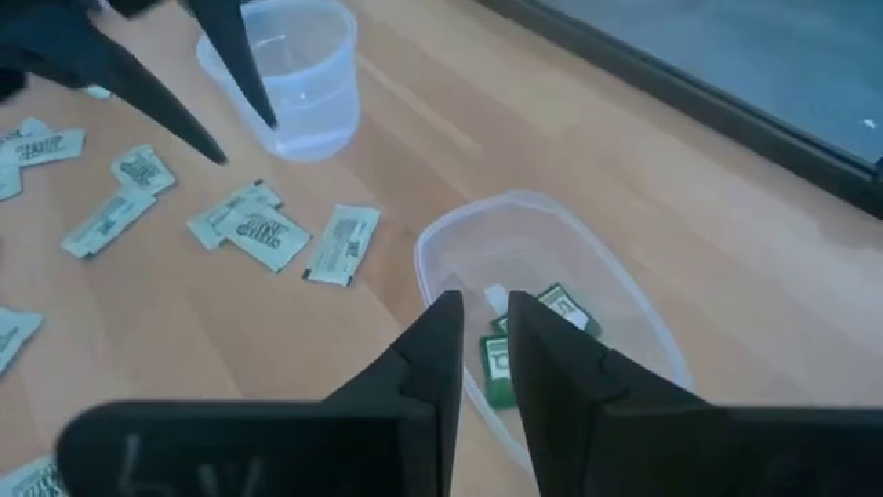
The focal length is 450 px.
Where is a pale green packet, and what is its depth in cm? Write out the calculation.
Position in the image: (142, 173)
Edges: (125, 186), (161, 160)
Apparent size = √((161 - 125)² + (186 - 160)²) = 44 px
Actual size ≈ 3.3 cm
Distance from the camera = focal length × actual size / apparent size = 450 × 3.3 / 44 = 33.8 cm
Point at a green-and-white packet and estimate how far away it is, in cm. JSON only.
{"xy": [333, 267], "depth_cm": 29.9}
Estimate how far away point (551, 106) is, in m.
0.384
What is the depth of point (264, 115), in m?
0.205
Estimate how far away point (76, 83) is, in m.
0.193
